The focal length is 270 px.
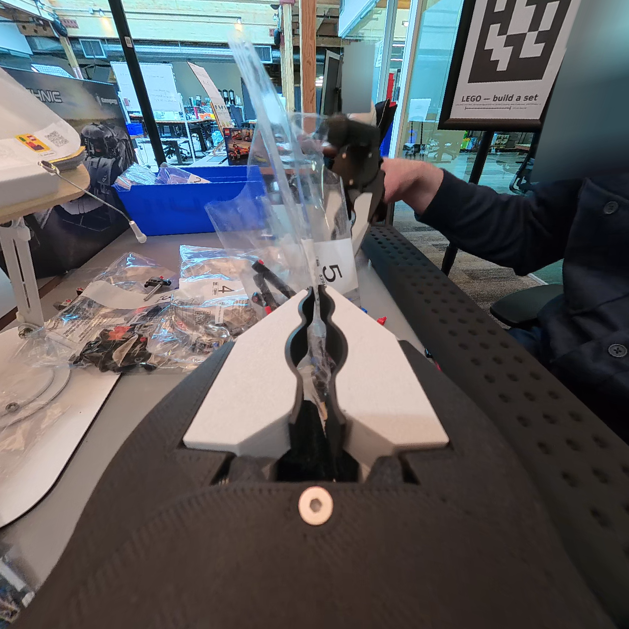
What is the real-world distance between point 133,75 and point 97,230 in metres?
1.211

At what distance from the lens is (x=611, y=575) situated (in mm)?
143

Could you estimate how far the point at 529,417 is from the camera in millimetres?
216

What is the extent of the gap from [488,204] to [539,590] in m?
0.540

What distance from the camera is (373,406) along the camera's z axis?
0.072 m

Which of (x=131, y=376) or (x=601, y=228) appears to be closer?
(x=131, y=376)

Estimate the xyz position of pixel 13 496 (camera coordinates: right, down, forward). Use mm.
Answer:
(-205, 124, 187)

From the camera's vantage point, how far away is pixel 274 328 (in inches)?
4.00

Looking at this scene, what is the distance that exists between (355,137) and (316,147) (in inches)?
7.12

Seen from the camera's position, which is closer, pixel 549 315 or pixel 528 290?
pixel 549 315

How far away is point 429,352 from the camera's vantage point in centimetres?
30.2

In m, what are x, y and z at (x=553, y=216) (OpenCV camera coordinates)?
(0.379, -0.155, 0.427)

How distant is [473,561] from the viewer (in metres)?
0.042

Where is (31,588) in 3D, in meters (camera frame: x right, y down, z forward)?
(-0.158, 0.154, 0.153)

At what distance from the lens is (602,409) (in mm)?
285

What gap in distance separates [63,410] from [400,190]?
0.498m

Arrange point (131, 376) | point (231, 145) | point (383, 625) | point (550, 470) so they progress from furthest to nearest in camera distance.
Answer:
point (231, 145)
point (131, 376)
point (550, 470)
point (383, 625)

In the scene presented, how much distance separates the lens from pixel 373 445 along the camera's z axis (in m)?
0.065

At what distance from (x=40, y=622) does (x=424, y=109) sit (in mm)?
5005

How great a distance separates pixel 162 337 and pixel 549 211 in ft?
1.914

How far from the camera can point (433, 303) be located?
34.5cm

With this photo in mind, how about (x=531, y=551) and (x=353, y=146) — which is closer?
(x=531, y=551)

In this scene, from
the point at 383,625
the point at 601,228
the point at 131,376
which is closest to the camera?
the point at 383,625
